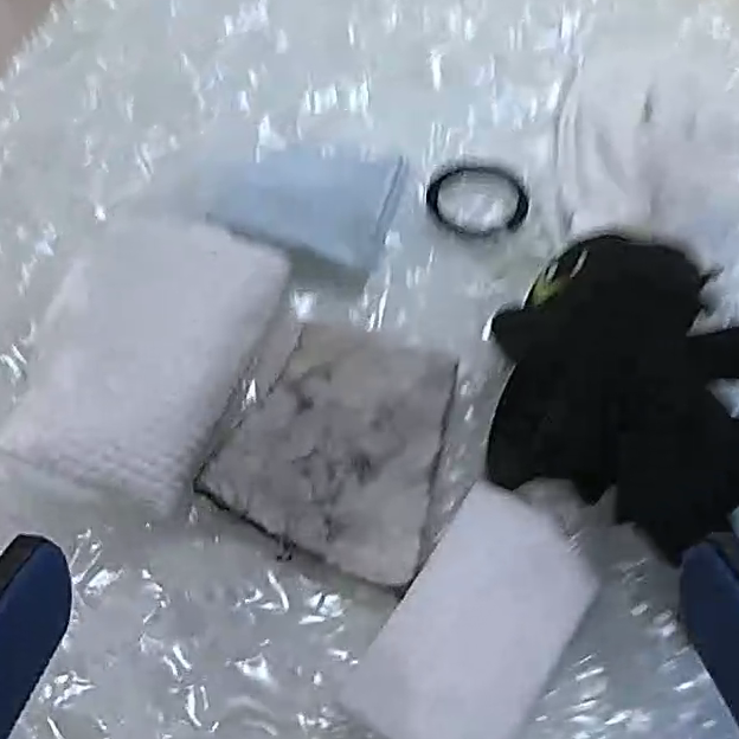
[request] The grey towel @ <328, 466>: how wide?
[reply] About 2.5in, judging by the image.
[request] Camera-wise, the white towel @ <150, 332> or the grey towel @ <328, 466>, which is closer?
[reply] The grey towel, it seems.
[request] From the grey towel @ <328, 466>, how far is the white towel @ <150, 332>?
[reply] I get 3.4in.
